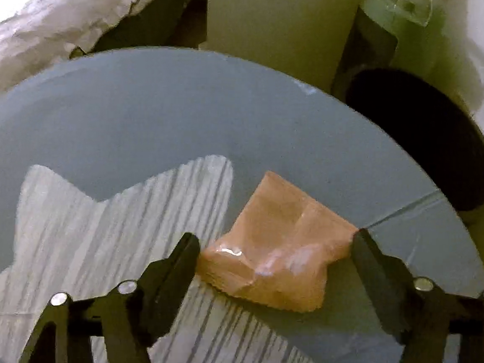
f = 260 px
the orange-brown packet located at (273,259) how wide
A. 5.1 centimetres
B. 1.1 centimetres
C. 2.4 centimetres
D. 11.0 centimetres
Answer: A
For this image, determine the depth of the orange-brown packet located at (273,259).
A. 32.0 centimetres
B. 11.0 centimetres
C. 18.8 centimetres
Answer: B
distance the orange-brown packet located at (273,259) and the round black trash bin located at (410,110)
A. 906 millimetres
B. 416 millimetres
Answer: B
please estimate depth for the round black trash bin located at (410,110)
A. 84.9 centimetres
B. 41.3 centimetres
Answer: B
